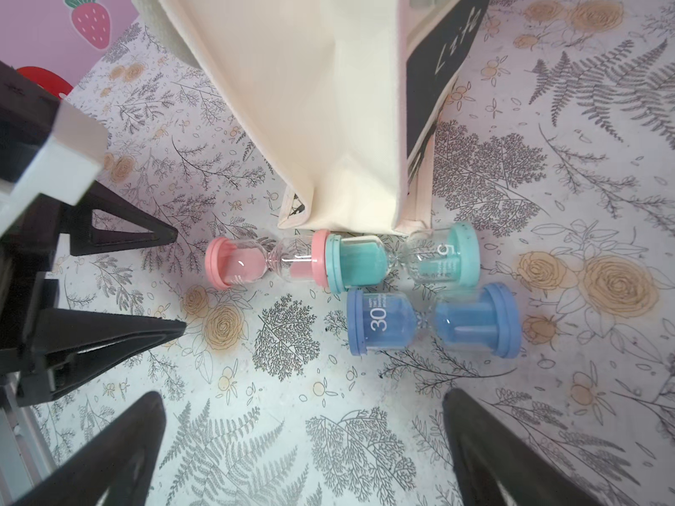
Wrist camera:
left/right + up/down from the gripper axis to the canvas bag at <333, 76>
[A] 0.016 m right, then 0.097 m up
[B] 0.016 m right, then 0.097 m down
A
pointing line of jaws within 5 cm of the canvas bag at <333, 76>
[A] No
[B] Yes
A
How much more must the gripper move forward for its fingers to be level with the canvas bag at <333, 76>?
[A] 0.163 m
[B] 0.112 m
B
